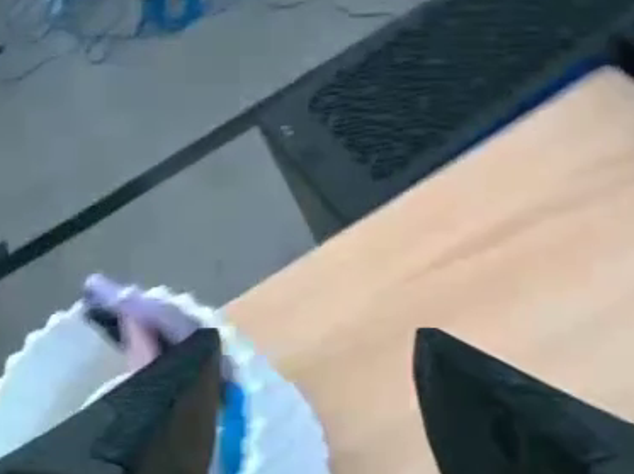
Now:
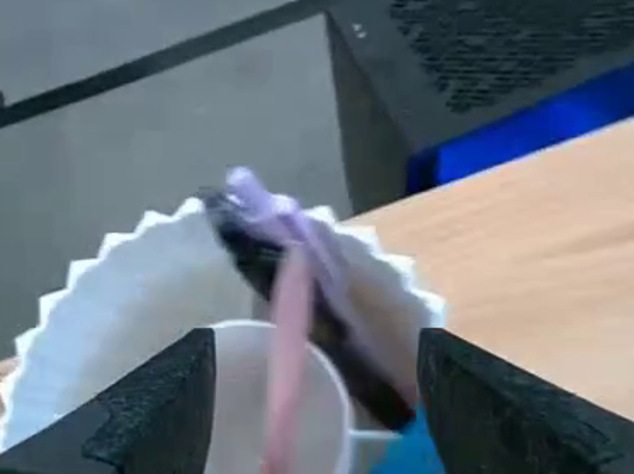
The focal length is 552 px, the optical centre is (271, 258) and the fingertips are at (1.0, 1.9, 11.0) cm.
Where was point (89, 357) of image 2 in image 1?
[38, 421]
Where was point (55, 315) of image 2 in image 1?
[1, 394]
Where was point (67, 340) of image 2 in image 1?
[15, 413]
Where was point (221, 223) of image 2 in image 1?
[88, 311]
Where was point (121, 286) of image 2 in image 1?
[48, 368]
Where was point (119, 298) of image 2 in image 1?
[50, 377]
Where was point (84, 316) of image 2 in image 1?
[25, 394]
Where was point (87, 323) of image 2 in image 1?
[29, 399]
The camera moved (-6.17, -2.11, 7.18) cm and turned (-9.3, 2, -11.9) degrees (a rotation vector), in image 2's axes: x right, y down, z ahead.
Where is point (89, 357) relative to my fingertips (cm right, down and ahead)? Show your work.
Match in image 1: (38, 421)
Lens distortion: small
With the camera's turn undone = (38, 421) rotated by (9.3, -2, 11.9) degrees = (2, 277)
Shift in x = 2 - 89 = -87 px
Pixels from centre = 2 - 271 = -269 px
Depth = (focal length * move right - pixels from centre * move ahead) / shift = (552 * (-6.17) - (-269) * 7.18) / (-87) = (-3405.84 - (-1931.42)) / (-87) = -1474.42 / (-87) = 16.9 cm
Right of the camera = (x - centre x) * depth / focal length = (89 - 271) * 16.9 / 552 = -5.6 cm
Down from the camera = (y - centre y) * depth / focal length = (357 - 258) * 16.9 / 552 = 3.0 cm
From the fingertips = (right, down, depth) - fingertips = (-5.6, 3.0, 16.9) - (1.0, 1.9, 11.0) = (-6.6, 1.1, 5.9) cm
Between the fingers? no
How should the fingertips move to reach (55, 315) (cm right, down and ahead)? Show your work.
Match in image 1: (1, 394)
Lens distortion: small
With the camera's turn undone = (1, 394) rotated by (9.3, -2, 11.9) degrees = (-31, 244)
Shift in x = -31 - 55 = -86 px
Pixels from centre = -31 - 271 = -302 px
Depth = (focal length * move right - pixels from centre * move ahead) / shift = (552 * (-6.17) - (-302) * 7.18) / (-86) = (-3405.84 - (-2168.36)) / (-86) = -1237.48 / (-86) = 14.4 cm
Right of the camera = (x - centre x) * depth / focal length = (55 - 271) * 14.4 / 552 = -5.6 cm
Down from the camera = (y - centre y) * depth / focal length = (315 - 258) * 14.4 / 552 = 1.5 cm
From the fingertips = (right, down, depth) - fingertips = (-5.6, 1.5, 14.4) - (1.0, 1.9, 11.0) = (-6.6, -0.4, 3.4) cm
Between the fingers? no
